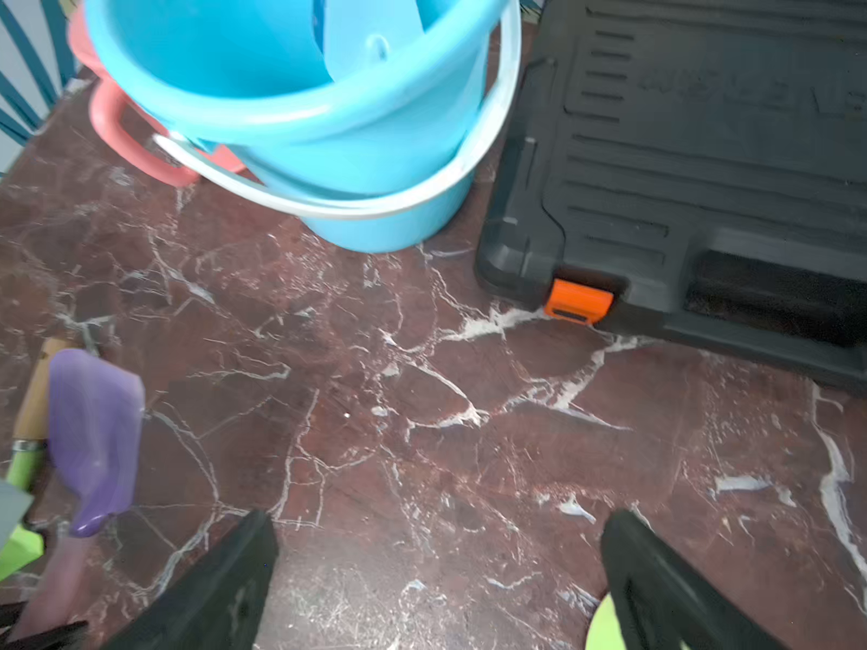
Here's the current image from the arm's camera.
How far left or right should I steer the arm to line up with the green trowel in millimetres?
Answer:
From here, 252 mm left.
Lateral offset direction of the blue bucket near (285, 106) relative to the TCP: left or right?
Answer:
Left, that's it.
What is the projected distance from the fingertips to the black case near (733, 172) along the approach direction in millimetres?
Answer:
141 mm or so.
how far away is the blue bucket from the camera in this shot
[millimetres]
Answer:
I'd estimate 126 mm.
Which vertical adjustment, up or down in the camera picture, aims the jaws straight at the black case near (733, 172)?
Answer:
Up, in the image.
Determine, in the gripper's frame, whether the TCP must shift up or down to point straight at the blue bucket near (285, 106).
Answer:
It's up in the gripper's frame.
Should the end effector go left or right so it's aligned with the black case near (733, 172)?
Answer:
right
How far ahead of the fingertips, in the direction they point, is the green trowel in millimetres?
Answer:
Roughly 76 mm.
